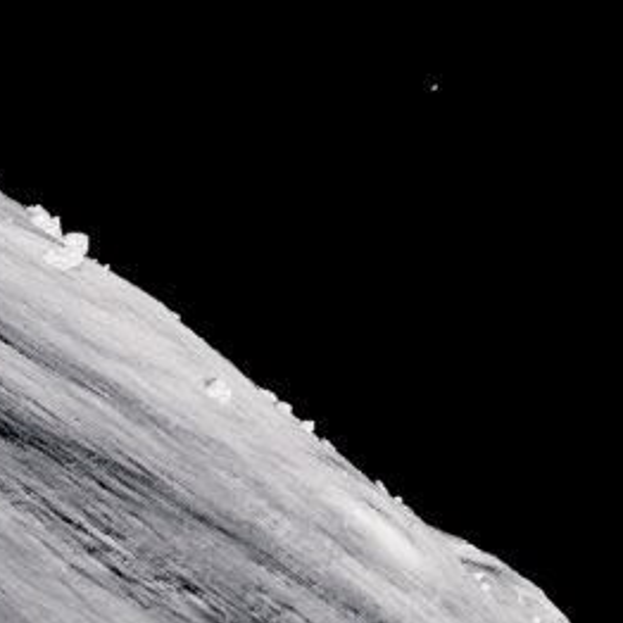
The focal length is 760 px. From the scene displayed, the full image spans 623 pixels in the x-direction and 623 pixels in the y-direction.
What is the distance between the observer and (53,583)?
19.5 m

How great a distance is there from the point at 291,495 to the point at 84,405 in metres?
28.0

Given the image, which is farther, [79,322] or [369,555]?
[79,322]

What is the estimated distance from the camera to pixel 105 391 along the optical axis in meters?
62.2

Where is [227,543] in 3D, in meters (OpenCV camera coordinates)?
(-4.12, 12.32, 39.99)

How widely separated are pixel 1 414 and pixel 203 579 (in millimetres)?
11220

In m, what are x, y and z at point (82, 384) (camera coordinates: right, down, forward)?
(-15.57, 5.72, 57.95)

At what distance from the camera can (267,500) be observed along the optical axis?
64211mm

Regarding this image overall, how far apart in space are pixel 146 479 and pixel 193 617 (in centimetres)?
1885

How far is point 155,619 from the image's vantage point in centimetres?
2158

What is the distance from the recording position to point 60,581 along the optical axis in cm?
1992

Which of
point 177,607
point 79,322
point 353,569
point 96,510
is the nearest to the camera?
point 177,607

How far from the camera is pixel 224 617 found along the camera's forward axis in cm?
2626

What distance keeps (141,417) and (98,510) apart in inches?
1284

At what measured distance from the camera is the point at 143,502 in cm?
3597

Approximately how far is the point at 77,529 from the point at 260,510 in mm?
34601

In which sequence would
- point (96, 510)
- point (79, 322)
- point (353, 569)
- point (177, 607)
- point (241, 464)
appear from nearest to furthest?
point (177, 607) < point (96, 510) < point (353, 569) < point (241, 464) < point (79, 322)

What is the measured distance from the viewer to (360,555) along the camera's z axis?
70.3m

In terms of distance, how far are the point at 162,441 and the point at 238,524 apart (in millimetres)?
12110

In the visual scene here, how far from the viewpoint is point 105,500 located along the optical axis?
31.6 m

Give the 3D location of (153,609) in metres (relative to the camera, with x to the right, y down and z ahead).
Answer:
(-4.37, 8.71, 22.25)

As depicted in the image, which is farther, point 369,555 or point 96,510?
point 369,555
